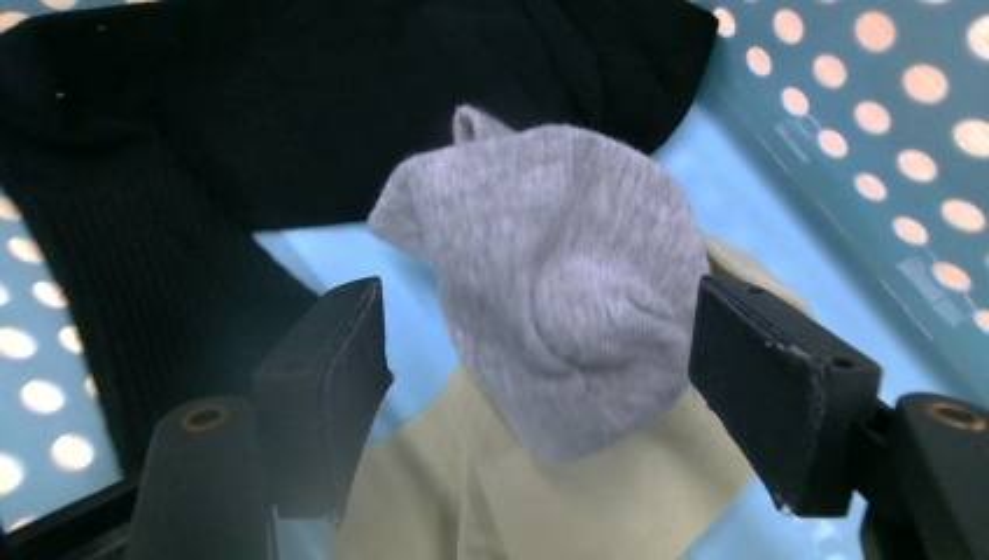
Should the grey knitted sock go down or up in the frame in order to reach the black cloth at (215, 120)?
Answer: up
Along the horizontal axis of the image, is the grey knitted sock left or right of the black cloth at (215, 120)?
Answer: right
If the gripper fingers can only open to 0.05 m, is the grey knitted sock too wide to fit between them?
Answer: yes
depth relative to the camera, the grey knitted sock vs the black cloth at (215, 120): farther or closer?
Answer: closer
